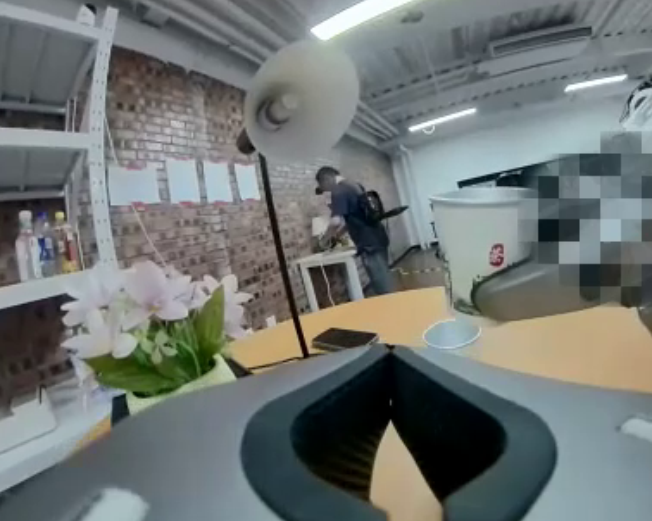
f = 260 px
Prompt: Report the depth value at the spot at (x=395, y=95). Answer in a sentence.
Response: From the viewpoint of this photo, the spot at (x=395, y=95) is 325 cm away.

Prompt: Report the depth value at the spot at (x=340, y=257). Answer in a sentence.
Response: From the viewpoint of this photo, the spot at (x=340, y=257) is 220 cm away.

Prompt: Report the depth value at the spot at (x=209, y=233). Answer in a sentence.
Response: From the viewpoint of this photo, the spot at (x=209, y=233) is 173 cm away.

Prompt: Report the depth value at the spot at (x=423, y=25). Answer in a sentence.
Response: From the viewpoint of this photo, the spot at (x=423, y=25) is 171 cm away.

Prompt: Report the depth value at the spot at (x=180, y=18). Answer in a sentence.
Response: From the viewpoint of this photo, the spot at (x=180, y=18) is 120 cm away.

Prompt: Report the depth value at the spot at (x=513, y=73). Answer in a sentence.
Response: From the viewpoint of this photo, the spot at (x=513, y=73) is 248 cm away.

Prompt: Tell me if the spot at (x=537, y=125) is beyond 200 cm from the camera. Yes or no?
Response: Yes

